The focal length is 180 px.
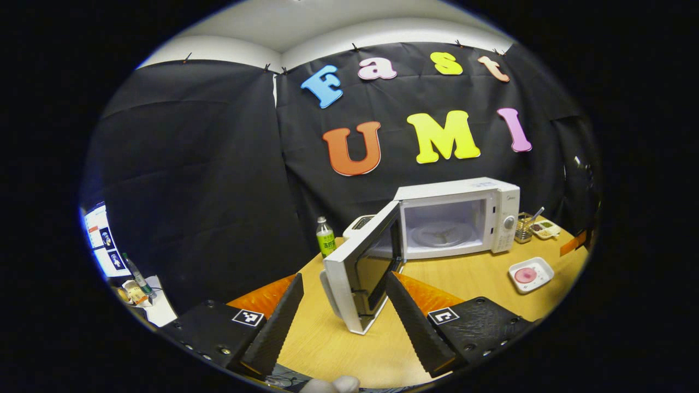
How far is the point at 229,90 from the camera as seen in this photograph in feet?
2.04

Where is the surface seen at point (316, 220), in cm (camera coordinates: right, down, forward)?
(-17.5, 13.8, 96.7)

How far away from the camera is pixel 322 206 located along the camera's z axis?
933 mm

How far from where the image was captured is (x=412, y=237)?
0.61 meters

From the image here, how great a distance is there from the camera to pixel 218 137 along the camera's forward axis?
62.9 centimetres

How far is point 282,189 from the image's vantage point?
89.0 cm

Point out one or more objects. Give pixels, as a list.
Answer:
- microwave door (363, 267)

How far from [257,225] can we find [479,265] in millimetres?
924

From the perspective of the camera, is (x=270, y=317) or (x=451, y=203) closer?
(x=270, y=317)

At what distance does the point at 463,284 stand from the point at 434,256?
0.577ft

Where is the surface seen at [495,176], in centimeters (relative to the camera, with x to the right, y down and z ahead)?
(72.4, -12.9, 62.3)

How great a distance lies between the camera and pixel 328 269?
0.21m

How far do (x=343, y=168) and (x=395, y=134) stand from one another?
32.6 centimetres

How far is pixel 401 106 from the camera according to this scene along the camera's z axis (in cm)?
73.5

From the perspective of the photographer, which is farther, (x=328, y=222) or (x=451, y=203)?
(x=328, y=222)

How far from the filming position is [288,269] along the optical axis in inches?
34.07

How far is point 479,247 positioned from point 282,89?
4.637 feet

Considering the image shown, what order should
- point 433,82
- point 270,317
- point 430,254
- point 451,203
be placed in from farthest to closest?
point 433,82 → point 430,254 → point 451,203 → point 270,317
